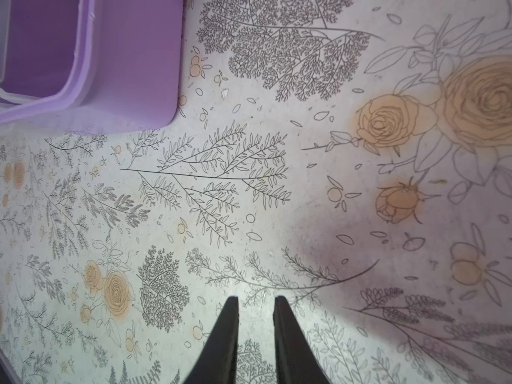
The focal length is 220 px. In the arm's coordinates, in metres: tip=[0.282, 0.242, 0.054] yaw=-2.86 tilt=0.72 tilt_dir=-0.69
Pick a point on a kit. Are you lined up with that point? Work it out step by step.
Kit: pixel (138, 66)
Where the gripper would land if lowered vertically: (284, 282)
Gap right in the picture ≈ -0.082 m
Gap up in the picture ≈ 0.129 m
Picture right, in the arm's axes = (cos(yaw), sin(yaw)) = (cos(-2.86), sin(-2.86)) = (-0.961, -0.278)
Picture up, in the arm's axes = (-sin(yaw), cos(yaw)) = (0.278, -0.961)
Move = gap right × picture right + gap up × picture up = -0.082 × (-0.961, -0.278) + 0.129 × (0.278, -0.961) = (0.115, -0.101) m
Target = tip + move = (0.282, 0.242) + (0.115, -0.101) = (0.397, 0.141) m
Distance to move = √(0.115² + (-0.101)²) = 0.153 m
Lined up (within 0.02 m)? 0.153 ≥ 0.02, so no
